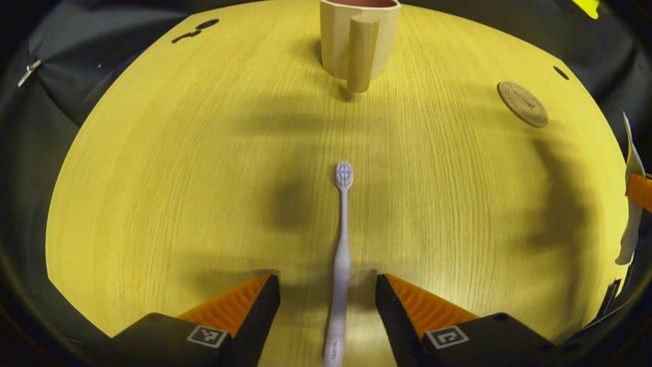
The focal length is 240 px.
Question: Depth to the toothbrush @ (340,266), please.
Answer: 13.8cm

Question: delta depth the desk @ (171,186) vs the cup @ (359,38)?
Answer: 3.1cm

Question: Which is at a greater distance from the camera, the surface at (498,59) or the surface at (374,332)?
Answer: the surface at (498,59)

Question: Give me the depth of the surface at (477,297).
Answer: 12.6cm

